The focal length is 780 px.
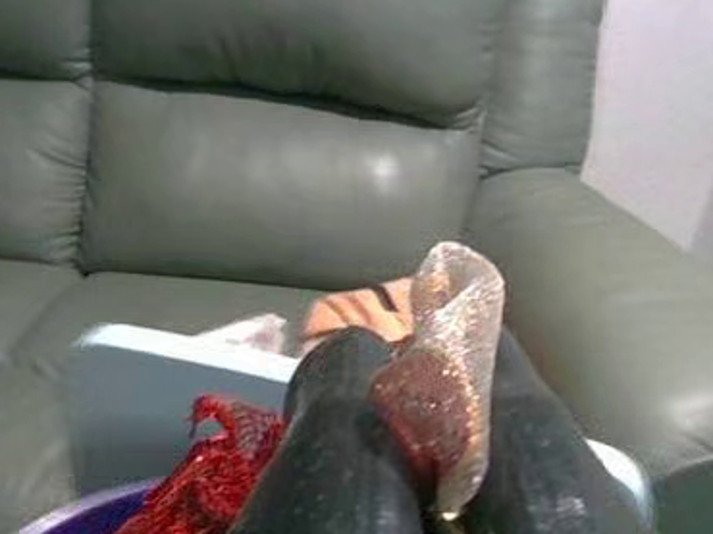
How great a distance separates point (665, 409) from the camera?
0.683 metres

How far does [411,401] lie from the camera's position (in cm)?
6.5

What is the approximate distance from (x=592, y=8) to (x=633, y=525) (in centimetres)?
117.6

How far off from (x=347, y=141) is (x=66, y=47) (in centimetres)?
38.6

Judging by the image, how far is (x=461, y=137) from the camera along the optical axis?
3.557ft

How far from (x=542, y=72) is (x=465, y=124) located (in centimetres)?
12.9

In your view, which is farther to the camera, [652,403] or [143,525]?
[652,403]

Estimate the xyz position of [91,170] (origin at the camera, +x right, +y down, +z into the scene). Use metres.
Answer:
(-0.352, -0.126, 1.044)

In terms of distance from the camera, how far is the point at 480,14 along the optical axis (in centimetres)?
105.1

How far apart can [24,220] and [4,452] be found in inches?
16.26

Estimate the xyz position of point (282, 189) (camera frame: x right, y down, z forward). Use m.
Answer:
(-0.097, -0.098, 1.019)

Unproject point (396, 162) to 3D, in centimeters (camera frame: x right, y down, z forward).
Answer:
(5.0, -13.6, 104.8)

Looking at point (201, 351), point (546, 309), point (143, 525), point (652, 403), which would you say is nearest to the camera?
point (143, 525)

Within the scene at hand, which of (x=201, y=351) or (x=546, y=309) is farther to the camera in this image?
(x=546, y=309)

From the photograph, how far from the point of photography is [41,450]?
698 mm

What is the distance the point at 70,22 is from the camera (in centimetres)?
102.7

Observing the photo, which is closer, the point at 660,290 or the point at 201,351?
the point at 201,351

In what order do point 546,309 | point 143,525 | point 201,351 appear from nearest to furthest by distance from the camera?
point 143,525
point 201,351
point 546,309

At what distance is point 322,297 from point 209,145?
24.7 cm

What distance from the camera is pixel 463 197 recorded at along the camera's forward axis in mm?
1074

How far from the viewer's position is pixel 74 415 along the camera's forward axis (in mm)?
532

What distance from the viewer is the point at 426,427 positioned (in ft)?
0.208
